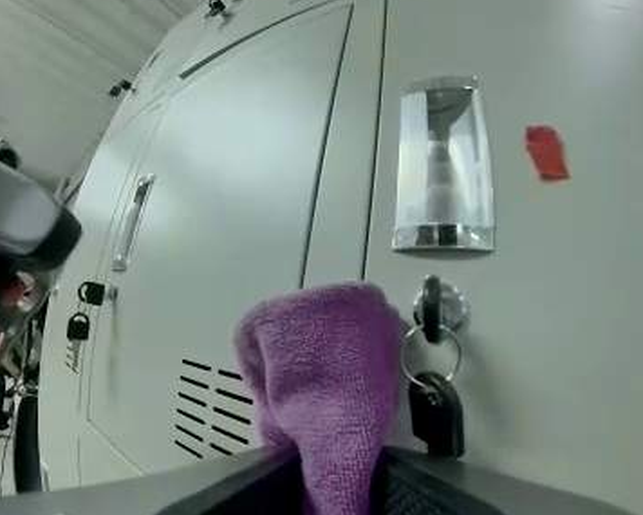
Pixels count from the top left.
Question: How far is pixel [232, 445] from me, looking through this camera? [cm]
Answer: 12.7 cm from the camera.

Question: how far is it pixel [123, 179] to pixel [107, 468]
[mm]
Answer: roughly 351 mm

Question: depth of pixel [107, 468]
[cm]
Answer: I'd say 18.3 cm.

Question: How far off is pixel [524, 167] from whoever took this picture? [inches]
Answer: Close to 4.2 in.

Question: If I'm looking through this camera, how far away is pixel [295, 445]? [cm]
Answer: 8.3 cm.

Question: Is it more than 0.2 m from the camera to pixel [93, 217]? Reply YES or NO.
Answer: YES

